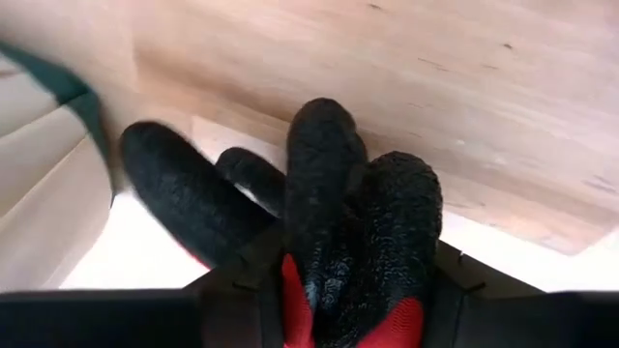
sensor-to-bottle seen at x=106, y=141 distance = no bottle visible
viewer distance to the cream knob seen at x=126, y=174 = no cream knob in view
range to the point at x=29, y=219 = 4.4 inches
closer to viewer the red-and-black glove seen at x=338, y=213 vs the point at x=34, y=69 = the red-and-black glove seen at x=338, y=213
